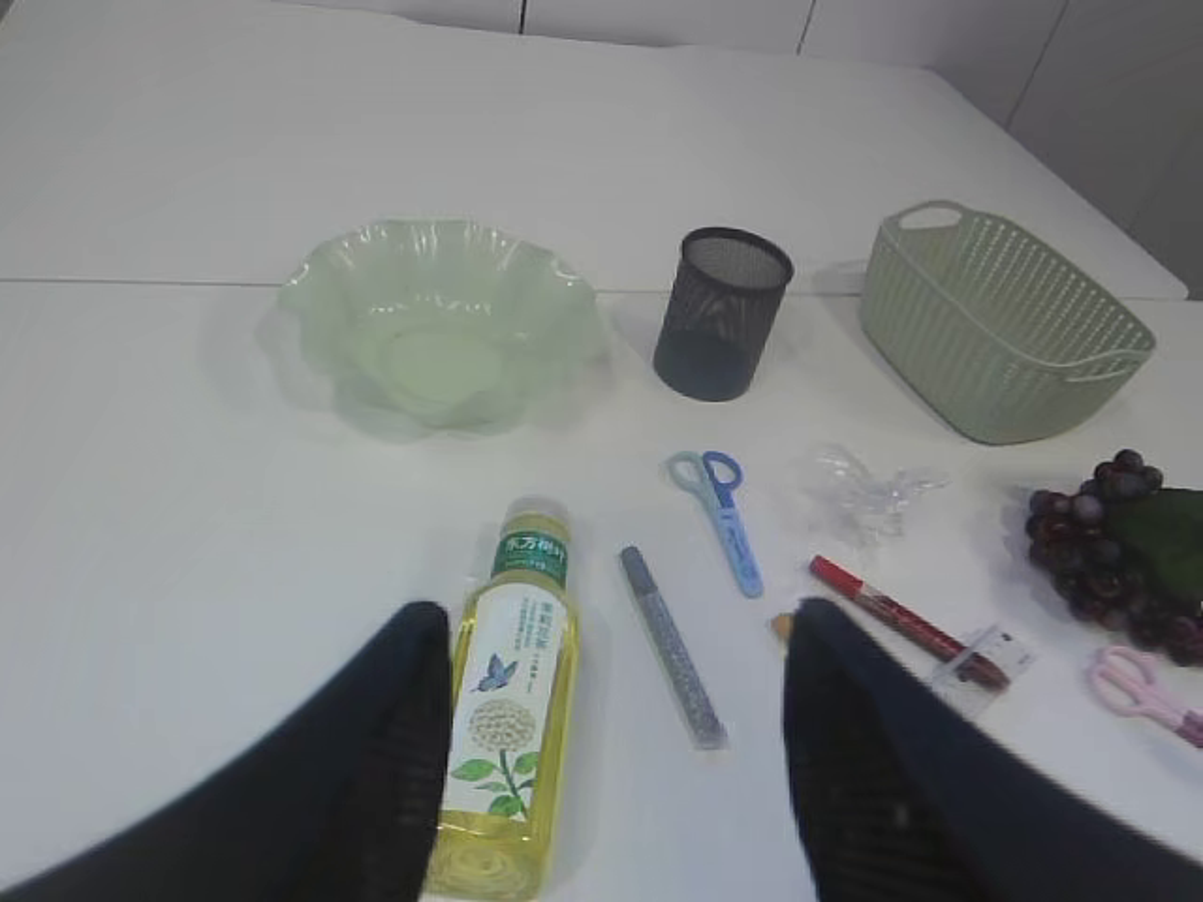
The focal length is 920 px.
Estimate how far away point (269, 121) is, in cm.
89.9
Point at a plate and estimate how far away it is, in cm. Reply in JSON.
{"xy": [444, 339], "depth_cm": 68.9}
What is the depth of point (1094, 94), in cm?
144.7
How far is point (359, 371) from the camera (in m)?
0.61
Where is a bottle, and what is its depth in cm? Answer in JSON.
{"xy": [502, 722], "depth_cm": 40.4}
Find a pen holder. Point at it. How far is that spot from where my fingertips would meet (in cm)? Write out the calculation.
Where the fingertips would meet: at (620, 663), depth ~ 12.0 cm
Pen holder: at (722, 339), depth ~ 66.3 cm
Ahead = object depth - fingertip depth = 66.3 - 12.0 = 54.3 cm
Right of the fingertips ~ 8.3 cm
Down from the fingertips ~ -8.9 cm
Total distance = sqrt(ahead**2 + right**2 + down**2) = sqrt(54.3**2 + 8.3**2 + (-8.9)**2) = 55.6 cm
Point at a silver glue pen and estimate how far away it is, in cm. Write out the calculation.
Location: (671, 645)
Edges: (622, 550), (716, 749)
Apparent size = sqrt((716 - 622)**2 + (749 - 550)**2) = 220 px
Actual size ~ 12.7 cm
Depth = focal length * actual size / apparent size = 920 * 12.7 / 220 = 53.1 cm
